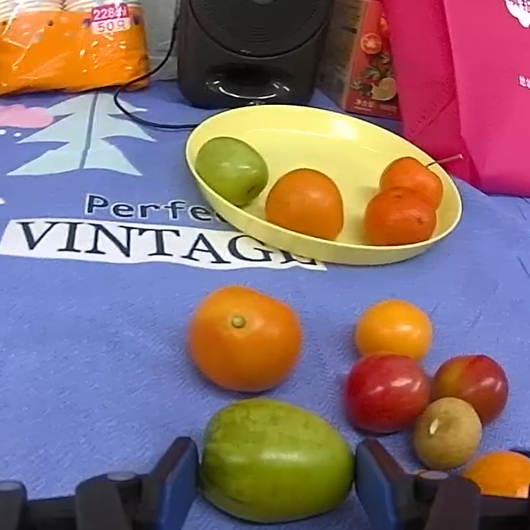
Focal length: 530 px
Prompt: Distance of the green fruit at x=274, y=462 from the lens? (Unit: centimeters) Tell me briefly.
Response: The estimated depth of the green fruit at x=274, y=462 from the camera is 13.6 centimeters.

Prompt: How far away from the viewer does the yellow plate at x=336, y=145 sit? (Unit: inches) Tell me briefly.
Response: Along the camera's viewing axis, the yellow plate at x=336, y=145 is 15.5 inches out.

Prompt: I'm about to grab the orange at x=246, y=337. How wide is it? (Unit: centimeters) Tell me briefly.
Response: To grasp the orange at x=246, y=337, the gripper must open about 4.2 centimeters.

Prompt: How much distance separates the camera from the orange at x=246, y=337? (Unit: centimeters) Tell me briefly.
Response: The depth of the orange at x=246, y=337 is 18.5 centimeters.

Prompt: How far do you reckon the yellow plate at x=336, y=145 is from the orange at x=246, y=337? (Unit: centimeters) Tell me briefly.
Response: Straight-line distance, the yellow plate at x=336, y=145 to the orange at x=246, y=337: 26.0 centimeters.

